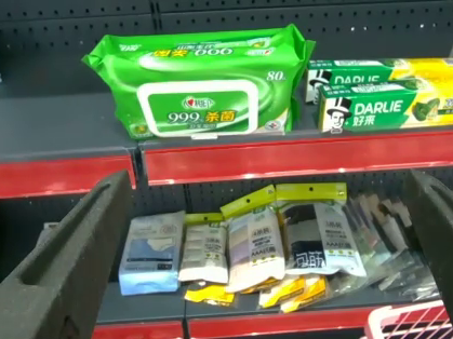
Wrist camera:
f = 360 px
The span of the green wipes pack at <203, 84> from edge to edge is 0.10 metres.
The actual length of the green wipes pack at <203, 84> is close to 0.18 metres.
